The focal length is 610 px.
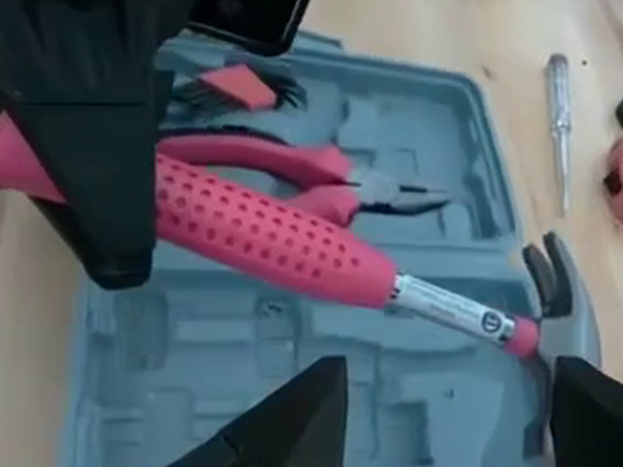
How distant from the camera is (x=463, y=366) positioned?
267 mm

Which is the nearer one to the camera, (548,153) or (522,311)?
(522,311)

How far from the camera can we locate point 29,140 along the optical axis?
0.142 meters

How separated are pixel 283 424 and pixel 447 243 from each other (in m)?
0.227

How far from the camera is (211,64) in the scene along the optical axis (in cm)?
32.8

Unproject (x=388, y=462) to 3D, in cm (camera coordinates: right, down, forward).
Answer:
(3.2, 9.3, 24.1)

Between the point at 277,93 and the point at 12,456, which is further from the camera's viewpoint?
the point at 277,93

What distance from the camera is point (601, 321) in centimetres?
31.3

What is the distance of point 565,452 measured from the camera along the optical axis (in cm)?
8.8

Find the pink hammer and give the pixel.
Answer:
[349, 260]

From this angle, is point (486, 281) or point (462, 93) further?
point (462, 93)

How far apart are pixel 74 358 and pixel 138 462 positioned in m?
0.047

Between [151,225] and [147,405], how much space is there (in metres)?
0.117

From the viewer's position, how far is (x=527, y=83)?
40.8cm

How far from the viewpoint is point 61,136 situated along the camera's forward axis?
0.459ft

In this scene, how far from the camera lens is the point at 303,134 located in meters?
0.322

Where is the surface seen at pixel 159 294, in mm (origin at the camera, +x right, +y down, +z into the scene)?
(-62, 26, 259)
